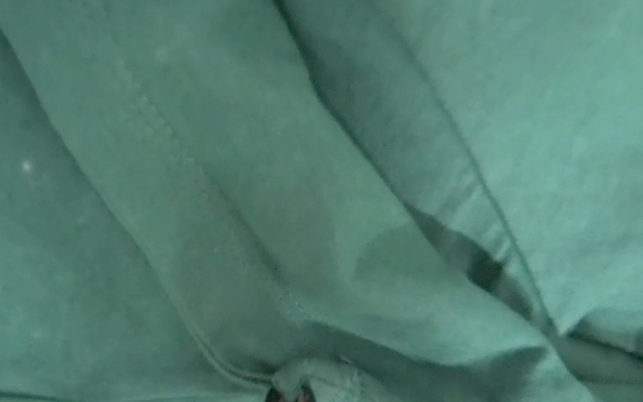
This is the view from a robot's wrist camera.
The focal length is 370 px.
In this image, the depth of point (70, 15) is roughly 2.7 in.
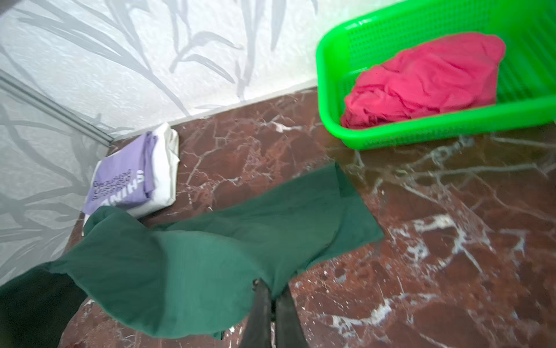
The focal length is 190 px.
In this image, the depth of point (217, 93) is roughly 22.9 in.
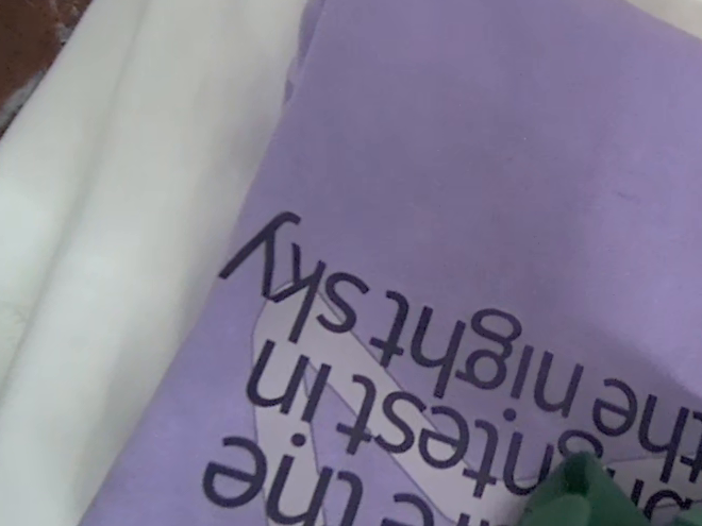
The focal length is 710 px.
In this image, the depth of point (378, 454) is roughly 6.7 in.
